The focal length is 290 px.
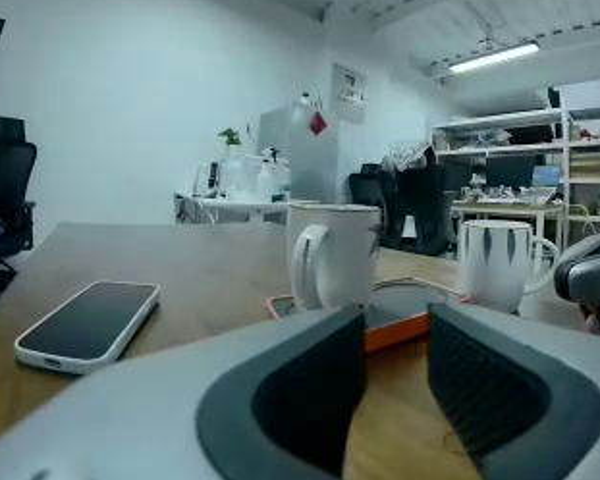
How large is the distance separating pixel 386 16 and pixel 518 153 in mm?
2416

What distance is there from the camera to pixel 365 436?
15.0 centimetres

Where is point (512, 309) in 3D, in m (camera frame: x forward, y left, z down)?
(0.254, -0.210, 0.084)

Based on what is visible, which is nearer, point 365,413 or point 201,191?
point 365,413

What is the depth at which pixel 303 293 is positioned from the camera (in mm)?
206

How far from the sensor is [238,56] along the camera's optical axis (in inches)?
96.26

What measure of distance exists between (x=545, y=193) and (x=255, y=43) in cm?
313.6

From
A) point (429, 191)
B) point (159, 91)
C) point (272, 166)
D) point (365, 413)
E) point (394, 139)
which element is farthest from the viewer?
point (394, 139)

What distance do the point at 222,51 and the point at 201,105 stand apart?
55.5 centimetres

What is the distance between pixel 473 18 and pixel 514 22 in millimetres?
625

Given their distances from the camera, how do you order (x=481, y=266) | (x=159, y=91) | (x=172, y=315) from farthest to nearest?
(x=159, y=91)
(x=172, y=315)
(x=481, y=266)

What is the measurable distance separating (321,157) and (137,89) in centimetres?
161.1

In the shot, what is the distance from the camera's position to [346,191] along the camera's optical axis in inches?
121.32

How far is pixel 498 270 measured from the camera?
24.3cm

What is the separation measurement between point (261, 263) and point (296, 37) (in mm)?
3044

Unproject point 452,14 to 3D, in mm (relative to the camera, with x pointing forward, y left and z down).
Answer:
(2283, -1580, -2487)

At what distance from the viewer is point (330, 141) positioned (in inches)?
95.66

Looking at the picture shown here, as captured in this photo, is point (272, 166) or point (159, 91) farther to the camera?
point (159, 91)

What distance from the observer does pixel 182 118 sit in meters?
2.351

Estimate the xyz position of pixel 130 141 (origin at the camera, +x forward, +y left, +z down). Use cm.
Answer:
(220.2, 137.6, -69.9)

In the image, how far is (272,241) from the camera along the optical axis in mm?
684

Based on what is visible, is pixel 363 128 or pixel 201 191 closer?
pixel 201 191

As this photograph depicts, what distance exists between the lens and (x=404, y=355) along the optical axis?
0.734ft
